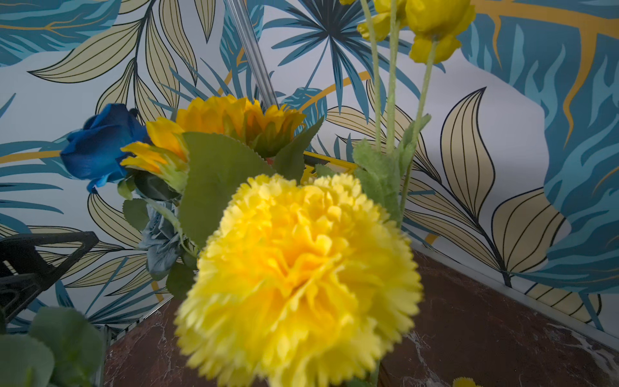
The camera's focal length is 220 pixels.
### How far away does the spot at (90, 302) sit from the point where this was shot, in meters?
About 0.594 meters

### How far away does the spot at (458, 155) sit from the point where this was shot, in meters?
About 0.391 meters

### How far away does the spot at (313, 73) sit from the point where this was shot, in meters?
About 0.556 meters

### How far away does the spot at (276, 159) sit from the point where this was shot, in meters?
About 0.170 meters

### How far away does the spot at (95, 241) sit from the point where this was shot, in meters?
About 0.265 meters

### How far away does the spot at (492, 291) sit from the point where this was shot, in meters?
About 0.418 meters

